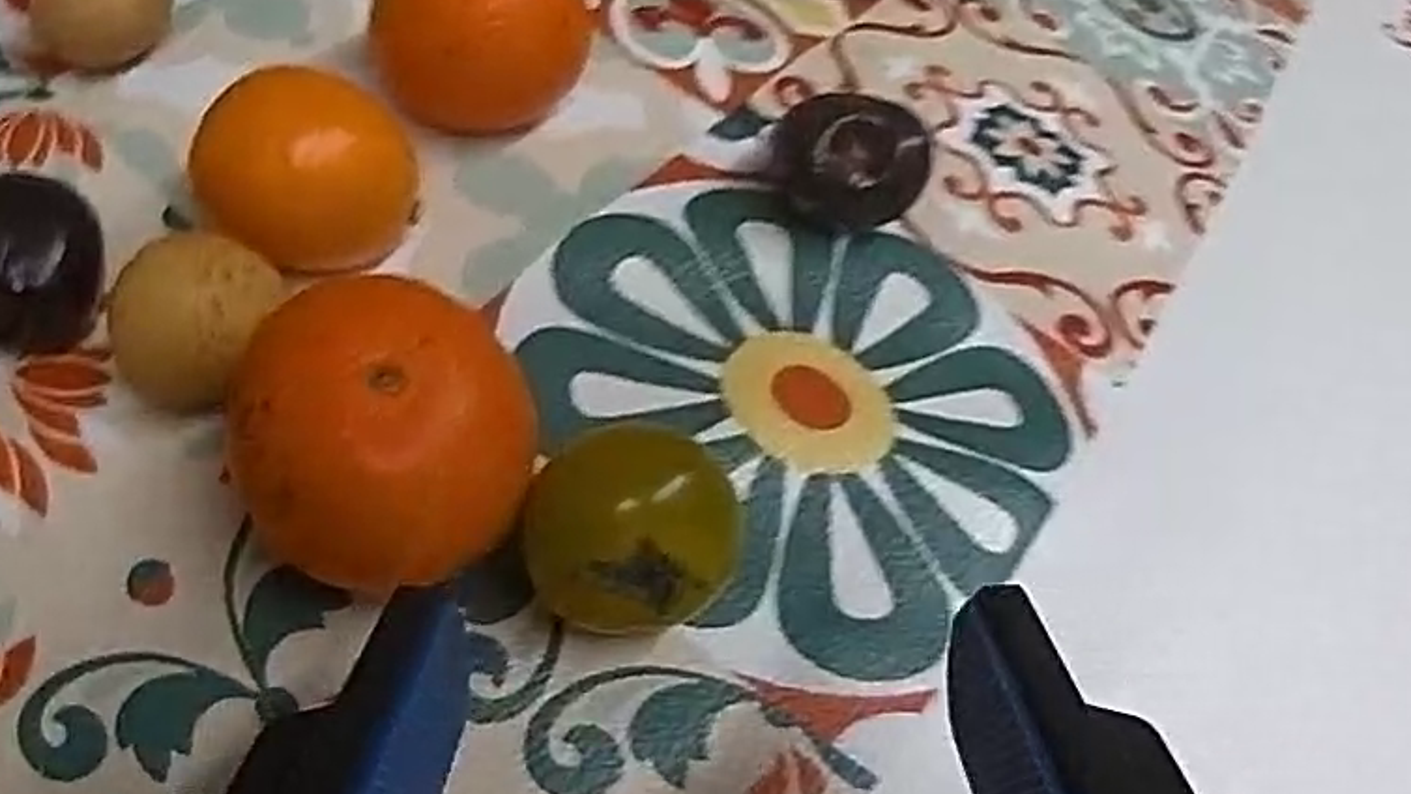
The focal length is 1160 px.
With scissors working up from the picture's bottom, which of the green fruit at [633, 517] or the small orange fruit at [478, 19] do they reach first? The green fruit
If the photo is cropped starting at the lower edge, would the green fruit at [633, 517] be removed before the small orange fruit at [478, 19]? Yes
